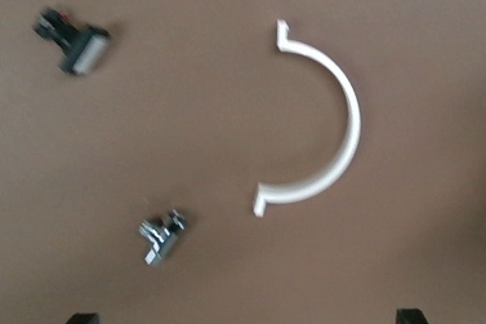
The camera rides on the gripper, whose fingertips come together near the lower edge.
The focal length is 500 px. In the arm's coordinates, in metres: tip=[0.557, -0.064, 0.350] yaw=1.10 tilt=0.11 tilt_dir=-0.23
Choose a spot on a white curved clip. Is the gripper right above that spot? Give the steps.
White curved clip: pixel (271, 192)
Where the gripper would land: (262, 126)
Gap right in the picture ~ 0.007 m
Gap up in the picture ~ -0.068 m
Picture right, in the arm's axes = (cos(yaw), sin(yaw)) = (cos(1.10), sin(1.10)) = (0.454, 0.891)
Picture up, in the arm's axes = (-sin(yaw), cos(yaw)) = (-0.891, 0.454)
Move = gap right * picture right + gap up * picture up = 0.007 * (0.454, 0.891) + (-0.068) * (-0.891, 0.454) = (0.064, -0.025) m
Target = tip + move = (0.557, -0.064) + (0.064, -0.025) = (0.621, -0.089) m
Distance to move = sqrt(0.064**2 + (-0.025)**2) = 0.069 m
Lined up (within 0.02 m)? 0.069 >= 0.02, so no
